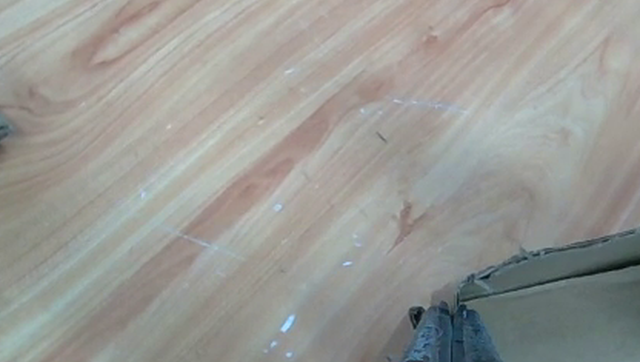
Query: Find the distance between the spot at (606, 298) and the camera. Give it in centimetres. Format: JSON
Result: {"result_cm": 16.8}
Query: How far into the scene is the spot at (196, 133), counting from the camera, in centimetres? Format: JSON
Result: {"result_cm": 32.4}
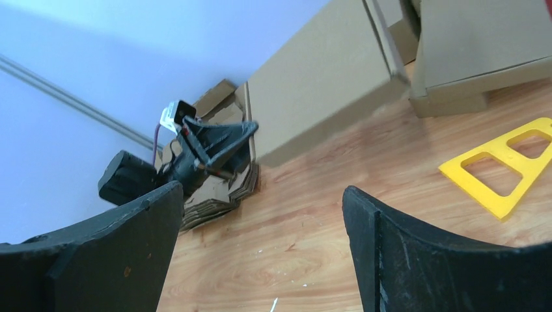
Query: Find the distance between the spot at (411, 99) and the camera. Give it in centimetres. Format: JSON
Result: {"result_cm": 42.5}
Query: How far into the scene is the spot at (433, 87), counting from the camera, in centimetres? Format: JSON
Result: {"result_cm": 36.8}
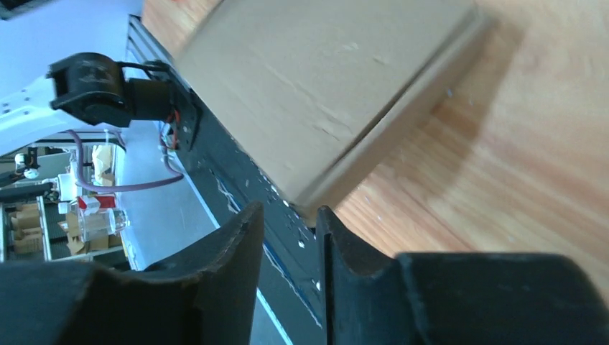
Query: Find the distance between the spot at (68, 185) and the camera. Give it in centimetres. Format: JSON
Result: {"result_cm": 122.5}
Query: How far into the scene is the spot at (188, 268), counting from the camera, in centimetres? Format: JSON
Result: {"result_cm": 7.0}
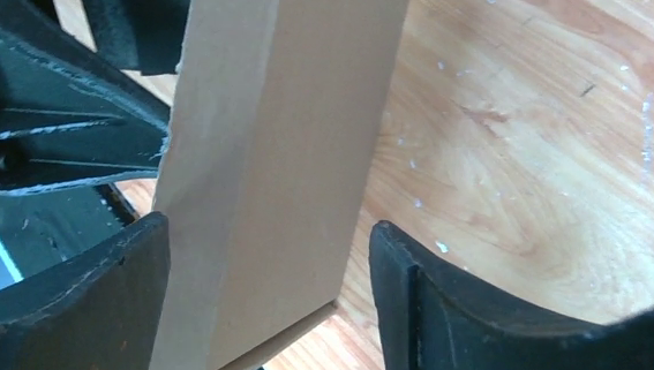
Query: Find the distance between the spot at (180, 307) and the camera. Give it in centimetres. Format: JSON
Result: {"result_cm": 16.1}
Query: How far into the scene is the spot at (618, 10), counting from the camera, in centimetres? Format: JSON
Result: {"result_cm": 23.3}
